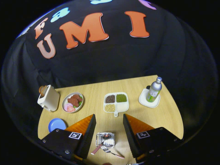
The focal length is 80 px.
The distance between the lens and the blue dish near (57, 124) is 0.36 m.
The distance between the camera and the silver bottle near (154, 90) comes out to 0.32 m.
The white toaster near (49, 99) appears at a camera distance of 0.43 m.
